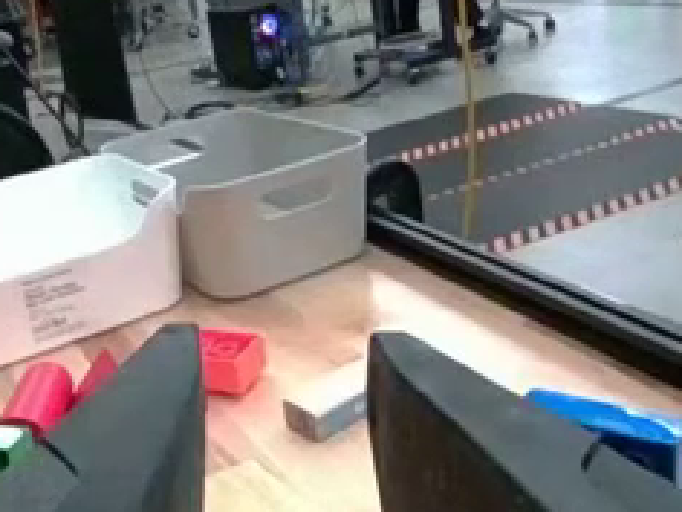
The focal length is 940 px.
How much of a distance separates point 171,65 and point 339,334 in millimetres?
4577

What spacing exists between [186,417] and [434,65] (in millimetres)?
5340

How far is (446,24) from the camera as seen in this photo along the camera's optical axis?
17.297ft

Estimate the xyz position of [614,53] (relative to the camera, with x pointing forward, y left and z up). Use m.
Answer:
(4.949, -1.346, 1.030)

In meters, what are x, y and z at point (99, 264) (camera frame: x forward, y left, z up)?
(0.572, 0.152, -0.005)

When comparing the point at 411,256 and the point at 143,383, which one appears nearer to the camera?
the point at 143,383

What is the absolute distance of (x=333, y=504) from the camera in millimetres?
409

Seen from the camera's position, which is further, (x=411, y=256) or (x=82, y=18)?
(x=82, y=18)

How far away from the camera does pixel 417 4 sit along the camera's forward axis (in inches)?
202.11

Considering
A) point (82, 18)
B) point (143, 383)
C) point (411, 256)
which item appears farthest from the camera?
point (82, 18)

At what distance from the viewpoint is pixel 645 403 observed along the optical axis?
1.515 feet

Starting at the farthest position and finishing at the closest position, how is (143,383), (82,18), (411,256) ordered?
1. (82,18)
2. (411,256)
3. (143,383)

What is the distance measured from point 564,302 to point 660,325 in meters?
0.05

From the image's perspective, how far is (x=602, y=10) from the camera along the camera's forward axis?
18.253ft

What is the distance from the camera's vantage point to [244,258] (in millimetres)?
609

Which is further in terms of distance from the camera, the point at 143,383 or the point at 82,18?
the point at 82,18

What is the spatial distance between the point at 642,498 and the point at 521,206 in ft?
10.59

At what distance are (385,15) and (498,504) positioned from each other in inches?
203.66

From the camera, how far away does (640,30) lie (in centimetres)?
530.8

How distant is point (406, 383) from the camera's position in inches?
3.64

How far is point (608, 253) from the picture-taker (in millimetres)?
2831

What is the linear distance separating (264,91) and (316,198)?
4426mm

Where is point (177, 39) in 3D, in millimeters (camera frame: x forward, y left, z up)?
(5145, 927, 1215)
